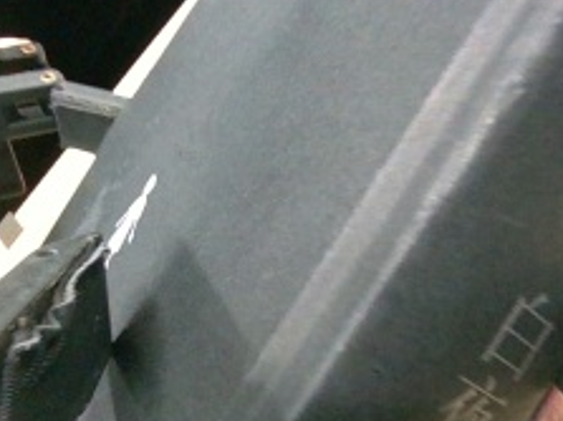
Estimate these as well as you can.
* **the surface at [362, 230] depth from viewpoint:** 6 cm.
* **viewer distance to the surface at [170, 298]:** 9 cm.
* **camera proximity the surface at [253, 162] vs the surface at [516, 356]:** The surface at [516, 356].
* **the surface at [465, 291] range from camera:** 6 cm.
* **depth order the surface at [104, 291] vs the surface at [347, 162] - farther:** The surface at [104, 291].
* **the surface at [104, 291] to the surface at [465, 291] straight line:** 6 cm.
